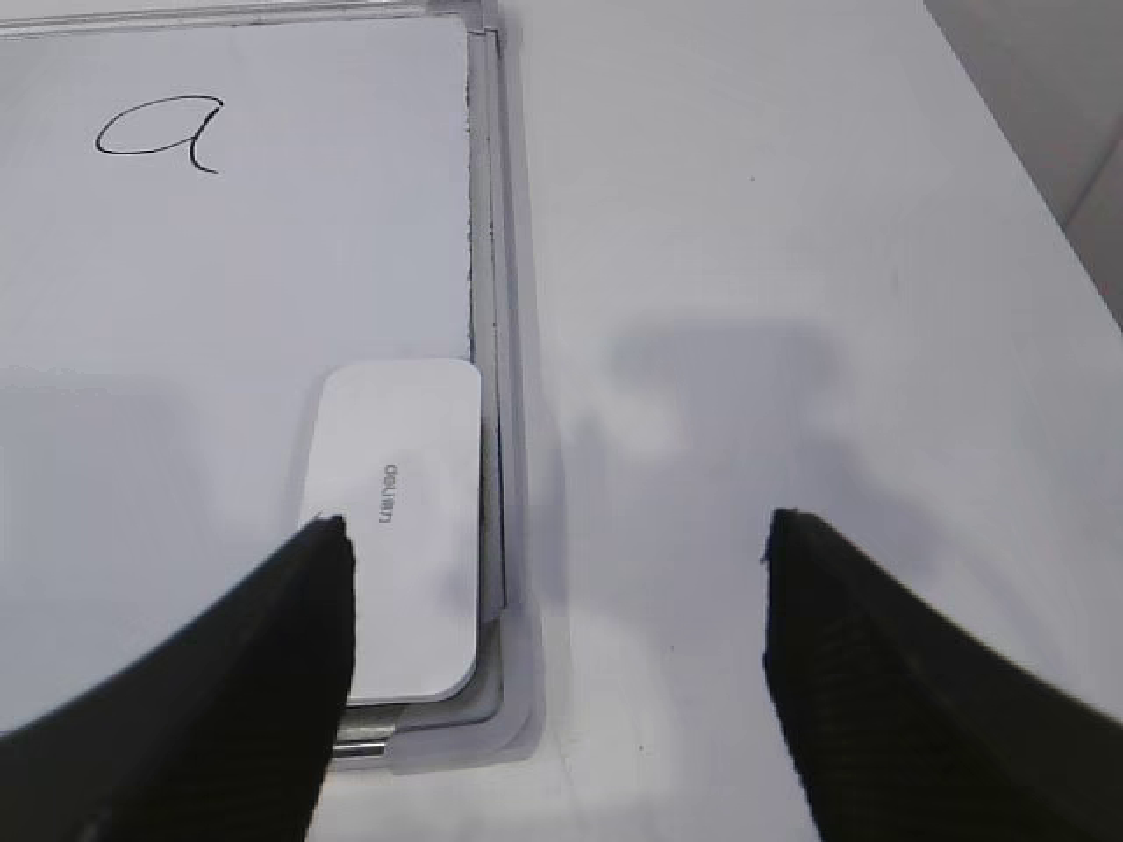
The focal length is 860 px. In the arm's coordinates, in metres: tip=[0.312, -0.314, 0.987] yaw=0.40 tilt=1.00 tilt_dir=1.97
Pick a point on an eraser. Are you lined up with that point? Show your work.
Eraser: pixel (400, 518)
Where the gripper would land if lowered straight down: (548, 791)
Error right in the picture: about -0.050 m
Error up in the picture: about 0.080 m
Picture right, in the arm's axes = (cos(yaw), sin(yaw)) = (cos(0.40), sin(0.40)) = (0.921, 0.389)
Picture up, in the arm's axes = (-sin(yaw), cos(yaw)) = (-0.389, 0.921)
Move = error right * picture right + error up * picture up = -0.050 * (0.921, 0.389) + 0.080 * (-0.389, 0.921) = (-0.077, 0.054) m
Goal = tip + move = (0.312, -0.314) + (-0.077, 0.054) = (0.235, -0.260) m
Length of the move = sqrt((-0.077)^2 + 0.054^2) = 0.094 m
Lined up (within 0.02 m)? 0.094 >= 0.02, so no
